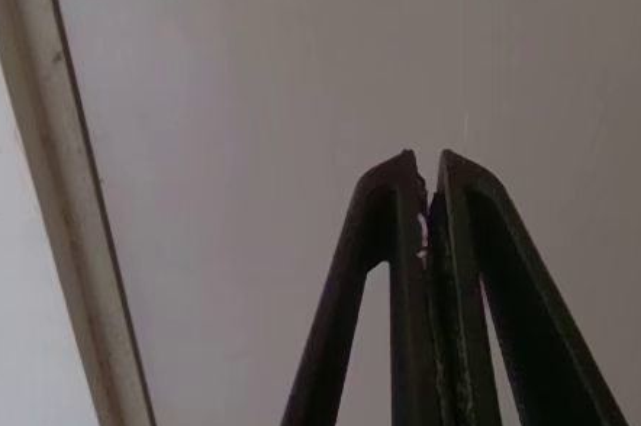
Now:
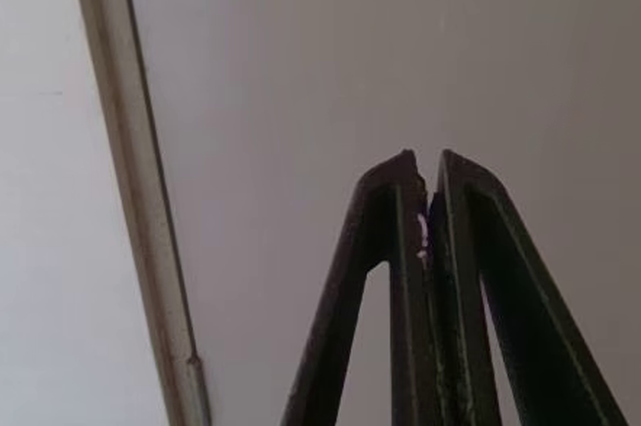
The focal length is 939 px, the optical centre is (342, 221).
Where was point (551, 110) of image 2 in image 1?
[597, 226]
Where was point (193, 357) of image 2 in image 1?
out of view
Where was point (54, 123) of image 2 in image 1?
out of view
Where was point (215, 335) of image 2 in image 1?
out of view
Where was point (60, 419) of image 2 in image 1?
out of view
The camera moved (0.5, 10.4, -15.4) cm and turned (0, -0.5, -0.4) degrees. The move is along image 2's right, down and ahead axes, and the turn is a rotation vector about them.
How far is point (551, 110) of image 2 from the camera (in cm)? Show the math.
Match in image 1: (597, 226)
Lens distortion: small
Without the rotation = (597, 226) rotated by (0, 0.5, 0.4) degrees = (606, 228)
Parallax in y = 228 - 110 = 118 px
Pixels from centre = 228 - 221 = 7 px
Depth = (focal length × move down - pixels from centre × move ahead) / parallax = (939 × 10.4 - 7 × (-15.4)) / 118 = (9765.6 - (-107.8)) / 118 = 9873.4 / 118 = 83.7 cm
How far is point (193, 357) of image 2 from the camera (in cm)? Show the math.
Match in image 1: out of view, so can't triangulate
Estimated depth ≈ 102.3 cm
